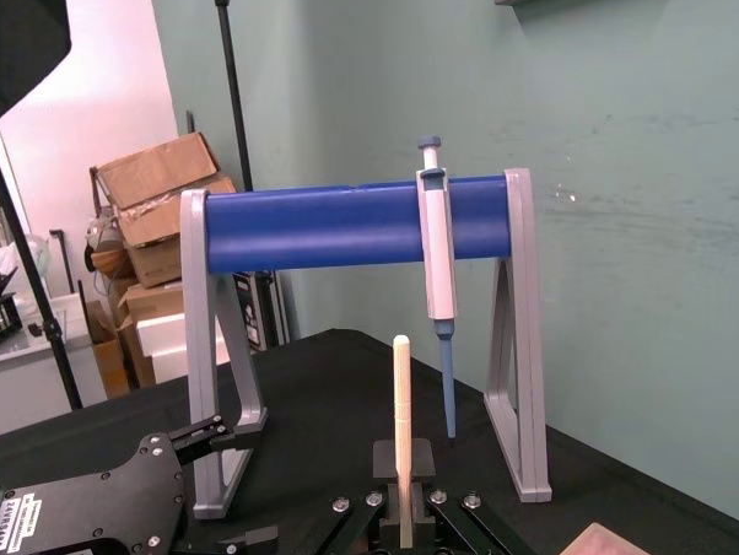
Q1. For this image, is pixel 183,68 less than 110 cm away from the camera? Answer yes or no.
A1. No.

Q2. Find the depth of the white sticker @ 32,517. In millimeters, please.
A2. 265 mm.

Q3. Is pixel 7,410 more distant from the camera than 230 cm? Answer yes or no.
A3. No.

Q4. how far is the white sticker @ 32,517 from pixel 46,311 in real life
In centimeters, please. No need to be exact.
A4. 81 cm.

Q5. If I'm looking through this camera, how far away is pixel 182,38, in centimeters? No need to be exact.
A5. 201 cm.

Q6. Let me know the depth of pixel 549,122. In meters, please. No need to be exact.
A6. 0.73 m.

